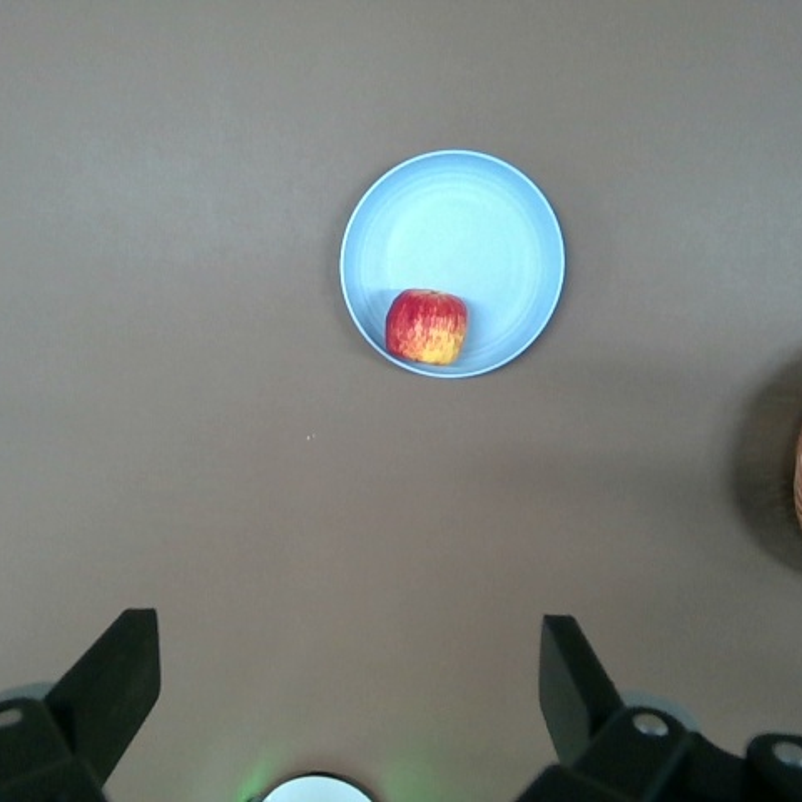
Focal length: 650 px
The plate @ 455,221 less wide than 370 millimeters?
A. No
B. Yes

B

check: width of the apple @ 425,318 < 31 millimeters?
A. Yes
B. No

B

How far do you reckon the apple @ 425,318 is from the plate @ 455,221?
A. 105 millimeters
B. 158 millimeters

A

